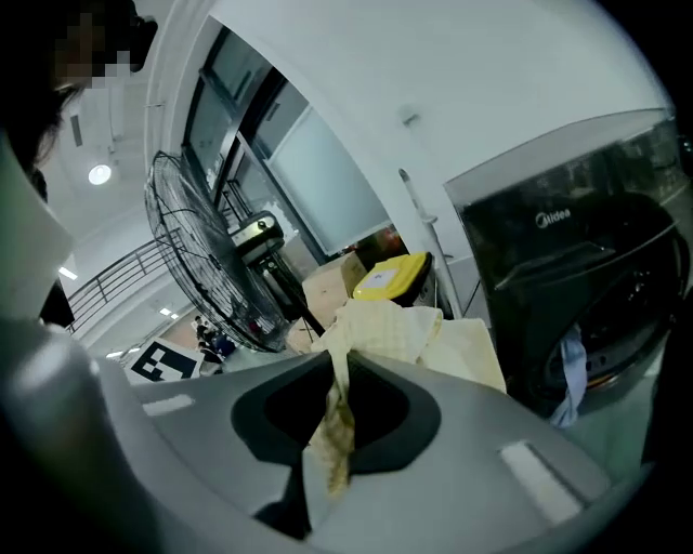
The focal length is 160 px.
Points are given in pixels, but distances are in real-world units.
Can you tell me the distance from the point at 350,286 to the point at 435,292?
55.6 centimetres

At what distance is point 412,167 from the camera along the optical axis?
706mm

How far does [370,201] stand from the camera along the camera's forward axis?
1.232 metres

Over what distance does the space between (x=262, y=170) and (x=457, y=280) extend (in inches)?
74.71

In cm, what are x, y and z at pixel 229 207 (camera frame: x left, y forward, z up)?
(171.4, 207.6, 98.5)

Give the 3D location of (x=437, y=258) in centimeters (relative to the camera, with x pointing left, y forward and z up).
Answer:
(-26.8, 41.9, 4.0)

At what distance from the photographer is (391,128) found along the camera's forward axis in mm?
641

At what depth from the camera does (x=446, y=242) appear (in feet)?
2.651

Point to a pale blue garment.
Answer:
(572, 379)

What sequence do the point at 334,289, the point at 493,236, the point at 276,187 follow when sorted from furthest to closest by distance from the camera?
the point at 276,187
the point at 334,289
the point at 493,236

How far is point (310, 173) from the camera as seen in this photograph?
4.342 feet

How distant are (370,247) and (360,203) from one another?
43.3cm

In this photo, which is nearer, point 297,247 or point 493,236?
point 493,236

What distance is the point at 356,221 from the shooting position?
4.546 ft

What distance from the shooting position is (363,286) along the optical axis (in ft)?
3.043

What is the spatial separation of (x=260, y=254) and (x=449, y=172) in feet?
2.982

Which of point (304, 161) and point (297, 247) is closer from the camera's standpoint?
point (304, 161)

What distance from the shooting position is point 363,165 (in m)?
0.806

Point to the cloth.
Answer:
(395,331)
